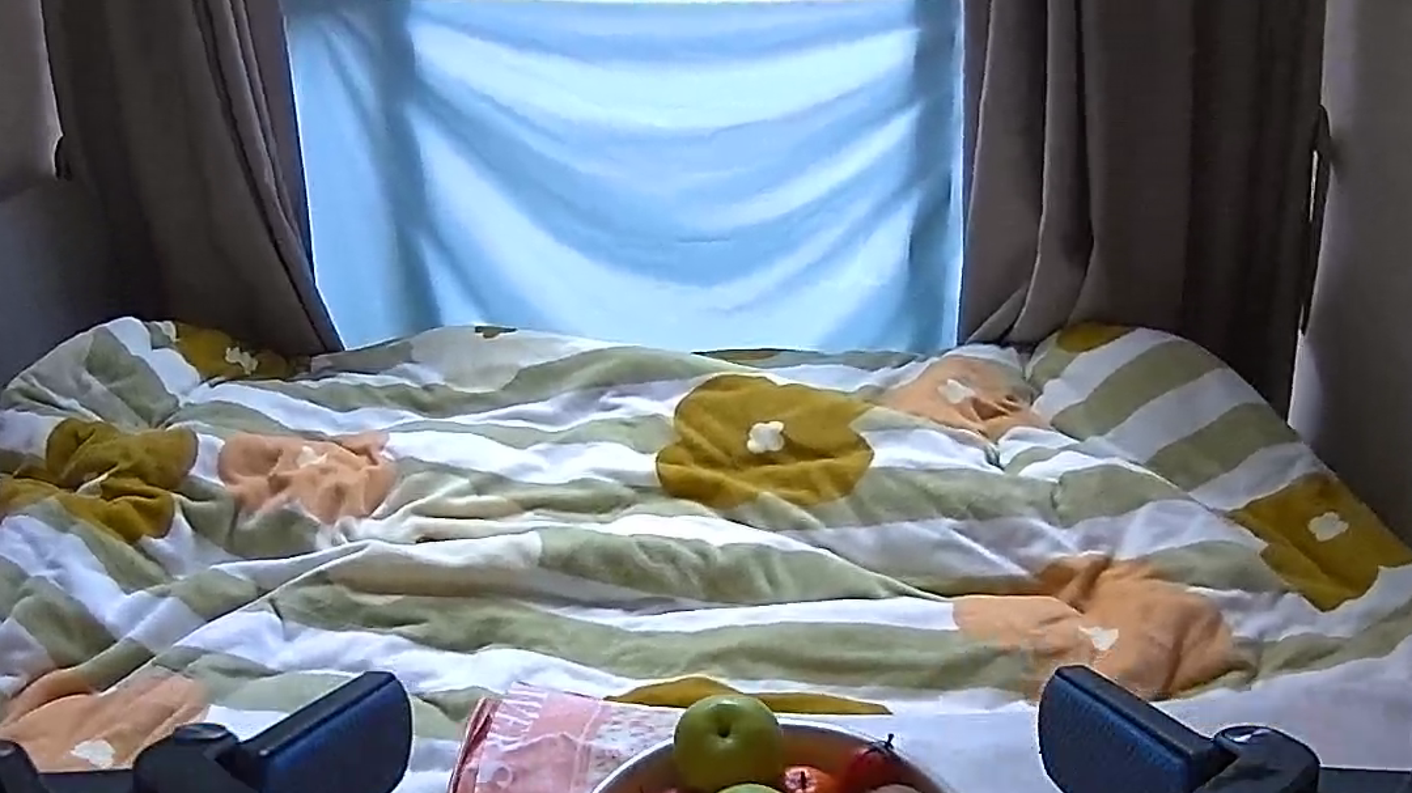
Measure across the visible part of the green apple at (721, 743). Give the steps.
Actual size ≈ 5.3 cm
Edge pixels: (672, 751), (781, 735)
Size in the image = sqrt((781 - 672)^2 + (751 - 735)^2) = 110 px
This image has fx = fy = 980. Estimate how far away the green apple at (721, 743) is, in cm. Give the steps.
Depth = focal length * actual size / size in the image = 980 * 5.3 / 110 = 47.2 cm
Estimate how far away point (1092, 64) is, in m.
1.23
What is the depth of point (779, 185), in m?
1.62
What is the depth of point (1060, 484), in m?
1.07
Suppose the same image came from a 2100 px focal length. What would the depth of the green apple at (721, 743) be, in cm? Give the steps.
Depth = focal length * actual size / size in the image = 2100 * 5.3 / 110 = 101.2 cm
